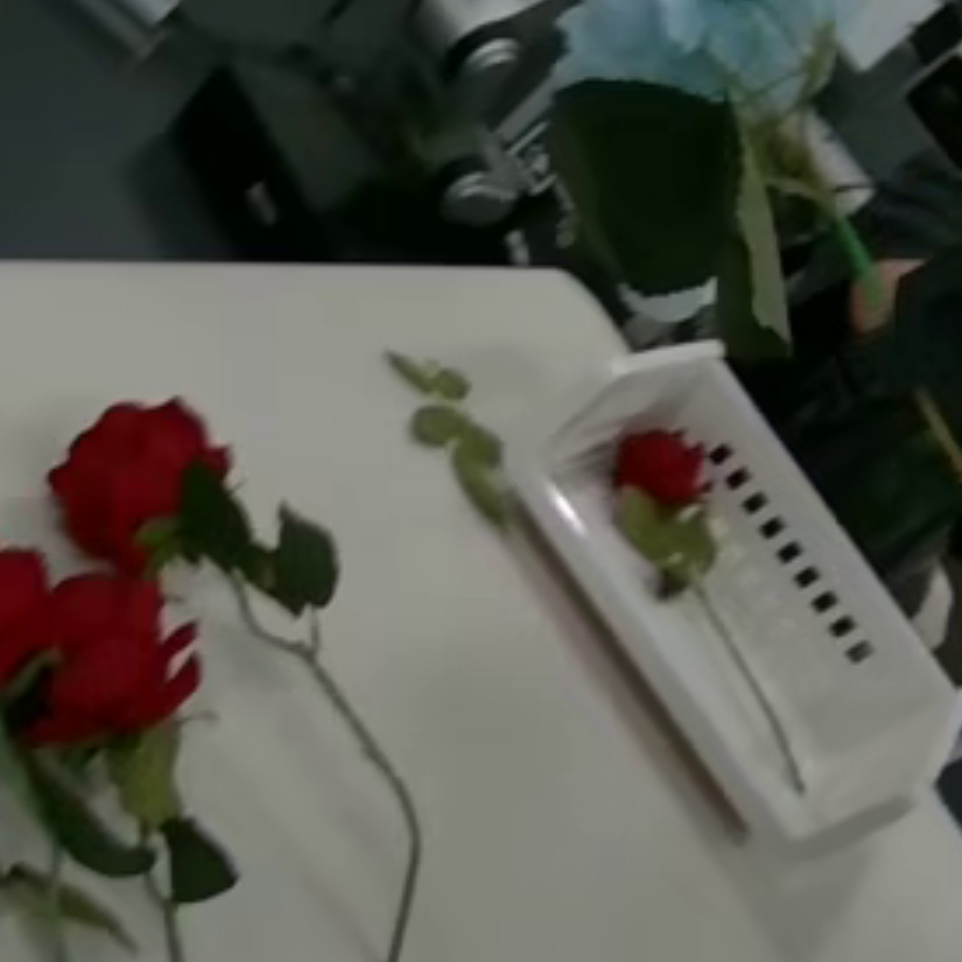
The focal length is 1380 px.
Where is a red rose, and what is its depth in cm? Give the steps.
Location: (124, 470)
Edge pixels: (84, 434), (173, 513)
Apparent size = sqrt((173 - 84)**2 + (513 - 434)**2) = 119 px
Actual size ~ 5.4 cm
Distance = focal length * actual size / apparent size = 1380 * 5.4 / 119 = 62.6 cm
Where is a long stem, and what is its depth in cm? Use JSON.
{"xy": [299, 648], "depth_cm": 73.3}
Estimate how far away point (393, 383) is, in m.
0.97
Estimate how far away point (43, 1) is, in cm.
253.0
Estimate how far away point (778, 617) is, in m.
1.14
